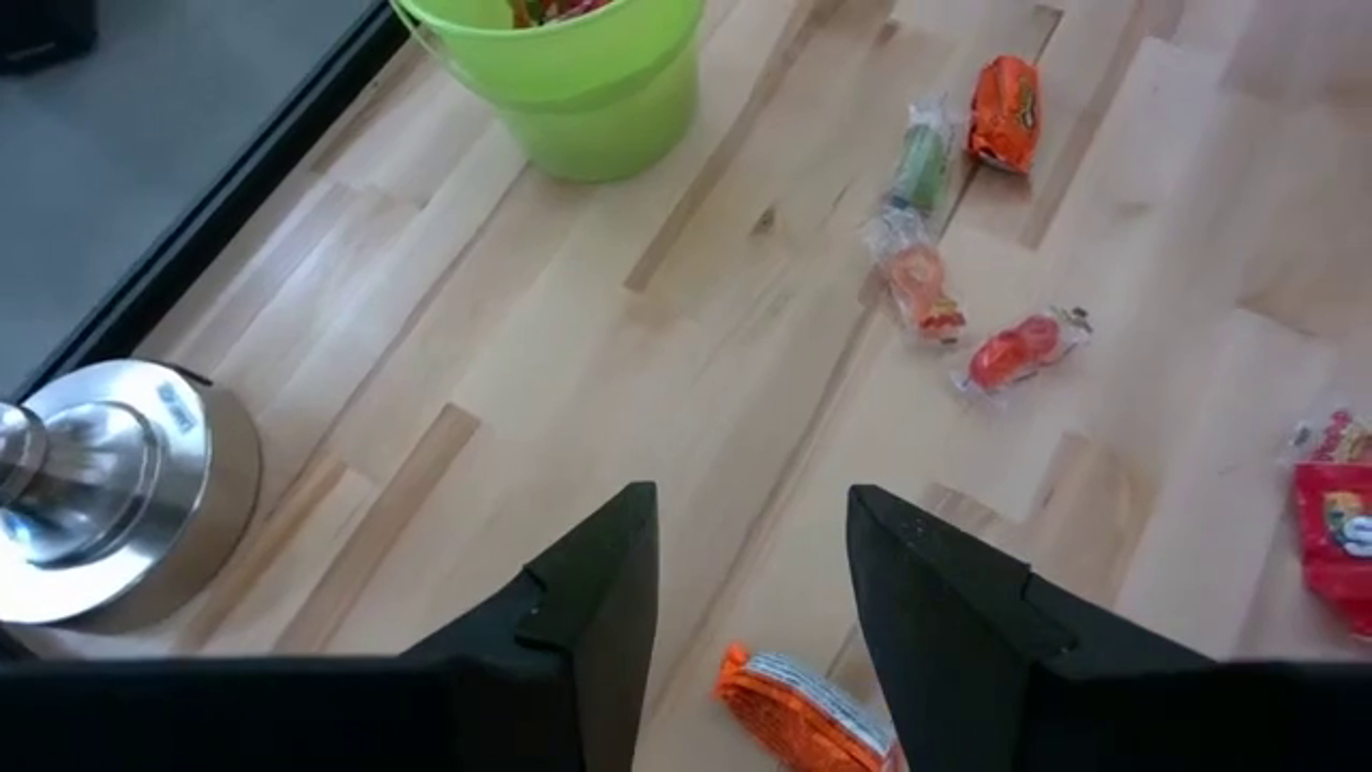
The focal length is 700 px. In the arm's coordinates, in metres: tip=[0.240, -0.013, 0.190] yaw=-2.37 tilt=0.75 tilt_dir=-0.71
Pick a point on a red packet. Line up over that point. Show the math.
Red packet: pixel (1332, 483)
Spot straight below the gripper: (756, 619)
Gap right in the image ≈ 0.232 m
Gap up in the image ≈ 0.048 m
Image right, in the arm's axes = (cos(yaw), sin(yaw)) = (cos(-2.37), sin(-2.37)) = (-0.717, -0.697)
Image up, in the arm's axes = (-sin(yaw), cos(yaw)) = (0.697, -0.717)
Move = gap right * image right + gap up * image up = 0.232 * (-0.717, -0.697) + 0.048 * (0.697, -0.717) = (-0.133, -0.196) m
Goal = tip + move = (0.240, -0.013) + (-0.133, -0.196) = (0.107, -0.209) m
Distance to move = sqrt((-0.133)^2 + (-0.196)^2) = 0.237 m
Lined up to begin with (within 0.02 m)? 0.237 >= 0.02, so no
